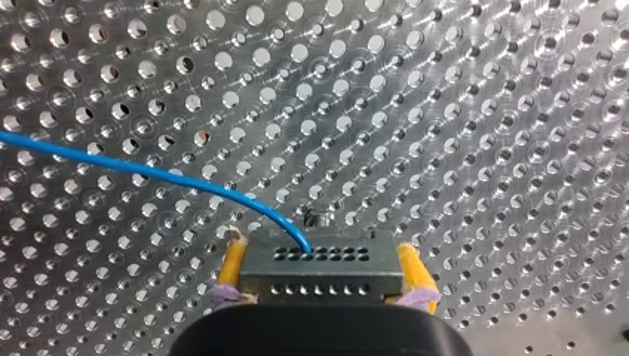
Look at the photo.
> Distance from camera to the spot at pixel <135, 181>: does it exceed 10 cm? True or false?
True.
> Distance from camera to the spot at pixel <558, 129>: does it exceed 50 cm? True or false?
False.
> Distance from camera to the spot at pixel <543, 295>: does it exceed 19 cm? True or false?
True.
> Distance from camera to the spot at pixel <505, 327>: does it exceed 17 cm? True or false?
True.
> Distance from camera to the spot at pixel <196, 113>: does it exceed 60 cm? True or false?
False.
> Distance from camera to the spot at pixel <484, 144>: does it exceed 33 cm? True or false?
False.
